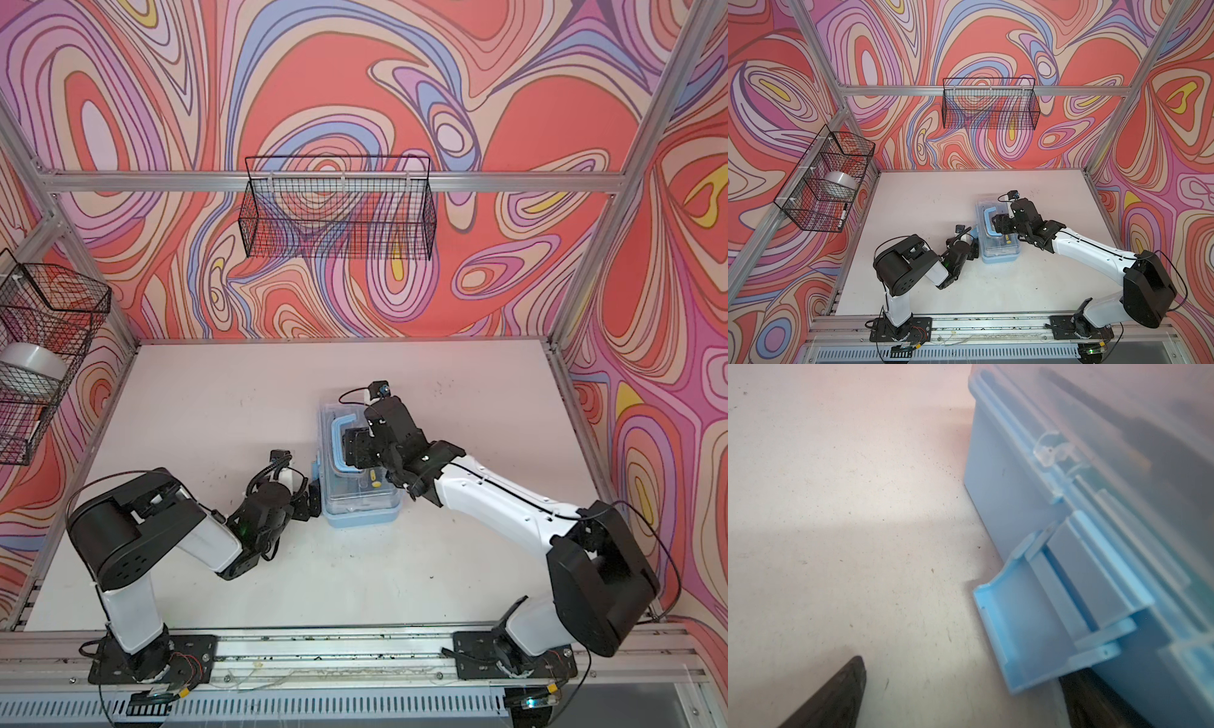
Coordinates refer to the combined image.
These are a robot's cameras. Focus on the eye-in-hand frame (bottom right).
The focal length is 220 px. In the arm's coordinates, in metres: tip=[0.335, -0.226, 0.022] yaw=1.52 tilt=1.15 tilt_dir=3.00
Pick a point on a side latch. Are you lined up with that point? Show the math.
Side latch: pixel (1013, 635)
Going straight down, the gripper lands at: (954, 679)
Gap right in the image: about 0.025 m
Gap up in the image: about 0.015 m
Image right, in the arm's axes = (cos(yaw), sin(yaw)) = (cos(1.52), sin(1.52)) = (0.051, 0.999)
Image up, in the arm's axes = (-sin(yaw), cos(yaw)) = (-0.999, 0.051)
Move = gap right * image right + gap up * image up = 0.025 * (0.051, 0.999) + 0.015 * (-0.999, 0.051) = (-0.014, 0.026) m
New position = tip + move = (0.335, -0.226) + (-0.014, 0.026) = (0.321, -0.200) m
Length of the move = sqrt((-0.014)^2 + 0.026^2) = 0.030 m
Lined up (within 0.02 m)? 0.030 >= 0.02, so no
